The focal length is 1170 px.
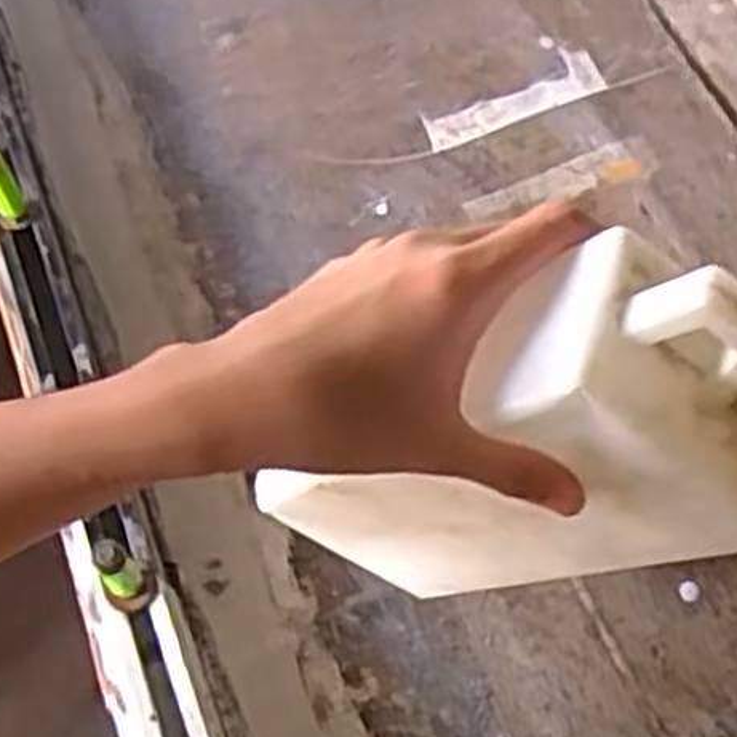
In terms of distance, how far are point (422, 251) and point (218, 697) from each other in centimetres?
25.1

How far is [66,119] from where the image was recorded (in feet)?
2.234

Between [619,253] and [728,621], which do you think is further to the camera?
[728,621]

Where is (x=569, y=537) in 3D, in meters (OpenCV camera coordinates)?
(0.068, 0.057, 0.394)

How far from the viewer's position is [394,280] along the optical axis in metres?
0.336

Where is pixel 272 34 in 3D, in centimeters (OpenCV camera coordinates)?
(-5.6, -19.6, 68.9)

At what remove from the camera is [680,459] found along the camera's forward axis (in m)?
0.324

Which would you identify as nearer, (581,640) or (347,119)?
(581,640)

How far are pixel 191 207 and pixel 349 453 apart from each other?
331 millimetres

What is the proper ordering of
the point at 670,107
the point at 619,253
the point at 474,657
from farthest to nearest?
1. the point at 670,107
2. the point at 474,657
3. the point at 619,253

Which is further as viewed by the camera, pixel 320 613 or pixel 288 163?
pixel 288 163

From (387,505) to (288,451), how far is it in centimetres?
9.4

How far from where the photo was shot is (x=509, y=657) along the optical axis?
0.500 metres

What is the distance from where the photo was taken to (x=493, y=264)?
33.2 cm

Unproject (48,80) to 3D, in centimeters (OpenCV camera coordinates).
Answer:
(-19.0, -17.1, 69.8)

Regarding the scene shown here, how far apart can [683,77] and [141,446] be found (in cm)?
44.8

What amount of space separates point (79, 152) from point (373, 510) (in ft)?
1.130

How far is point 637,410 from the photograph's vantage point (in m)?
0.319

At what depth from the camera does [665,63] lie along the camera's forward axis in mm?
663

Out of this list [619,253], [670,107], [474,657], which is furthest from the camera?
[670,107]

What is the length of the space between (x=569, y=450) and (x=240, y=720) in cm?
22.4

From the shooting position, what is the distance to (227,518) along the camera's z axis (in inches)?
21.11

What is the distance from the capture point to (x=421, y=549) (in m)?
0.440
